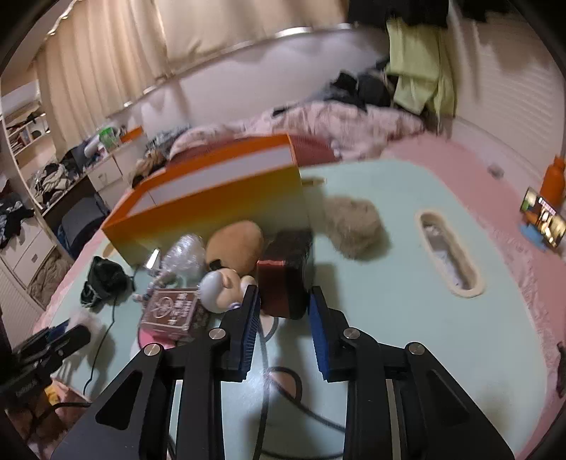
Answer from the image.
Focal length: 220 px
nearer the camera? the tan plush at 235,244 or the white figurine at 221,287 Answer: white figurine
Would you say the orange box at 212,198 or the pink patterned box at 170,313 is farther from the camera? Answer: orange box
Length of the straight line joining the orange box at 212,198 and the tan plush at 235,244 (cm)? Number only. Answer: 4.9
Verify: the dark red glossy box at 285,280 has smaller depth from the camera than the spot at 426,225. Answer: yes
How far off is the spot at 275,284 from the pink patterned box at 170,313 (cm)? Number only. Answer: 9.8
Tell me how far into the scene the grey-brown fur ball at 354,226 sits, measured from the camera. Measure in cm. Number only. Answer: 15.1
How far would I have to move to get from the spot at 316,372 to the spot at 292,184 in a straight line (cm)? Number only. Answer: 13.6
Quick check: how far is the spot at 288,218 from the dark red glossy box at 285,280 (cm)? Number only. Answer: 9.6
